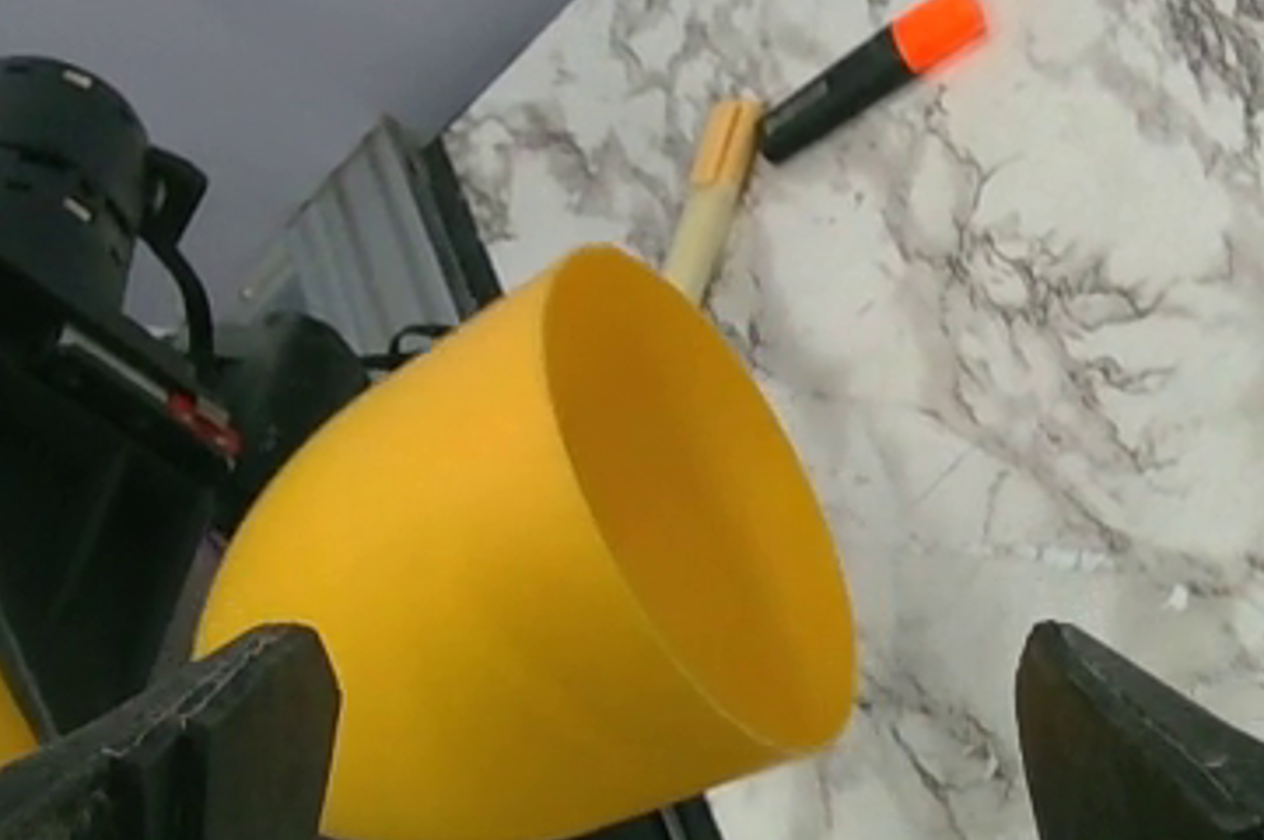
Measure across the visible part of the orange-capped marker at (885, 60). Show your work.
True size ≈ 10.4 cm
Endpoints: (760, 139), (977, 3)
Size in the image = √((977 - 760)² + (139 - 3)²) = 256 px
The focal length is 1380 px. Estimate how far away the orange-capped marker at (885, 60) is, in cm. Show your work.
Distance = focal length · true size / size in the image = 1380 · 10.4 / 256 = 56.1 cm
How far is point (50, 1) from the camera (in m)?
0.695
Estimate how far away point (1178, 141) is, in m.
0.472
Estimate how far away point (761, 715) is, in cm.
20.9
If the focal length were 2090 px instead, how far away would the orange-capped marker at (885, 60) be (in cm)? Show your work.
Distance = focal length · true size / size in the image = 2090 · 10.4 / 256 = 84.9 cm
